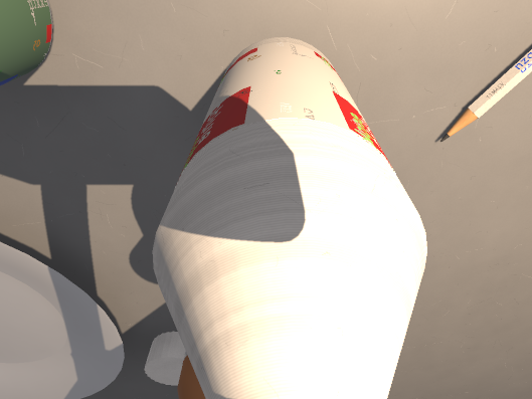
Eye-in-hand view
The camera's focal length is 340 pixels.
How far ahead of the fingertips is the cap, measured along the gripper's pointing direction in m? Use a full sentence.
Along where the gripper points, the separation between its tips and the cap is 0.072 m.
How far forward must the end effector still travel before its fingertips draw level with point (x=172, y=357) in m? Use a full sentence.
Only counting the approach direction, point (x=172, y=357) is forward of the fingertip plane by 0.072 m.
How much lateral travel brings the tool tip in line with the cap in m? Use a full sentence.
The sideways correction needed to align the end effector with the cap is 0.096 m to the left.
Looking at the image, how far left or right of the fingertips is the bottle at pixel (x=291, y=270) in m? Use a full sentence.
For the fingers to line up with the bottle at pixel (x=291, y=270), the hand should shift 0.004 m to the right.
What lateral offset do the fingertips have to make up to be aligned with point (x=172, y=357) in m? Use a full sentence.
For the fingers to line up with point (x=172, y=357), the hand should shift 0.089 m to the left.
